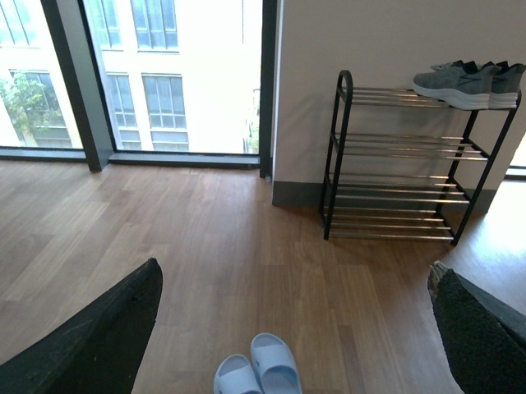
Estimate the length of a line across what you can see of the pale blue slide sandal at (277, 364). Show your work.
Physical span ≈ 9.2 cm
Edge pixels: (254, 370), (294, 360)
Span in the image = √((294 − 254)² + (370 − 360)²) = 41 px
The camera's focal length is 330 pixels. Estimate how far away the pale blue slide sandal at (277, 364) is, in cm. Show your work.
Depth = focal length × physical span / span in the image = 330 × 9.2 / 41 = 74.0 cm
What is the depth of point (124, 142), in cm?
178.2
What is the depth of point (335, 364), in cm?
73.6
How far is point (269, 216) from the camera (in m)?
1.22
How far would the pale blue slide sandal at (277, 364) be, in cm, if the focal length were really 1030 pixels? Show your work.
Depth = focal length × physical span / span in the image = 1030 × 9.2 / 41 = 231.1 cm
